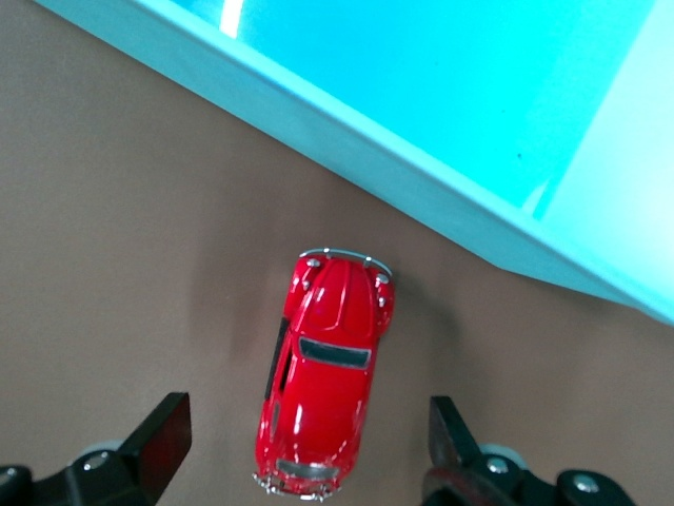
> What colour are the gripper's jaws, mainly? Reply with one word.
Black
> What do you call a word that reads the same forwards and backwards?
A palindrome
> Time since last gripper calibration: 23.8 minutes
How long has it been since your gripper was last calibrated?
23.8 minutes
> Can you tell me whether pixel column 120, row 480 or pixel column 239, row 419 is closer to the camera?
Pixel column 120, row 480
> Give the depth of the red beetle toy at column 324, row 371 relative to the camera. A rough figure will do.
About 13 cm
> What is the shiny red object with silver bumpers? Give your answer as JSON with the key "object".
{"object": "toy car"}
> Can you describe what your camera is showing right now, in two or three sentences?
A small toy car lies on a plain brownish surface, between the two dark jaws of my gripper. Part of a bright blue, shiny-walled container fills the top right of the view.
